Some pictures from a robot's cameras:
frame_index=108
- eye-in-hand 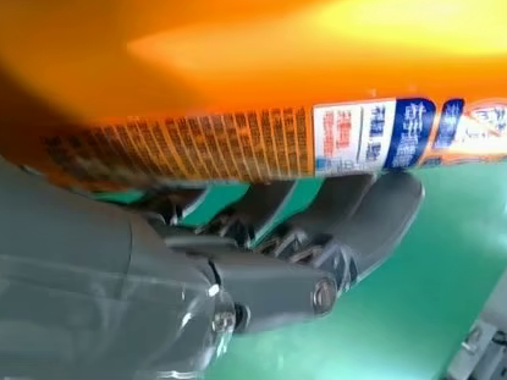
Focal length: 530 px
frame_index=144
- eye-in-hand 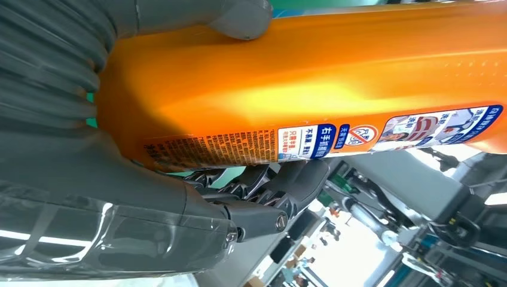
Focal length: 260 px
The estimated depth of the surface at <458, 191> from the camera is 99.5cm.
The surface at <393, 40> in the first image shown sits 11.8cm from the camera.
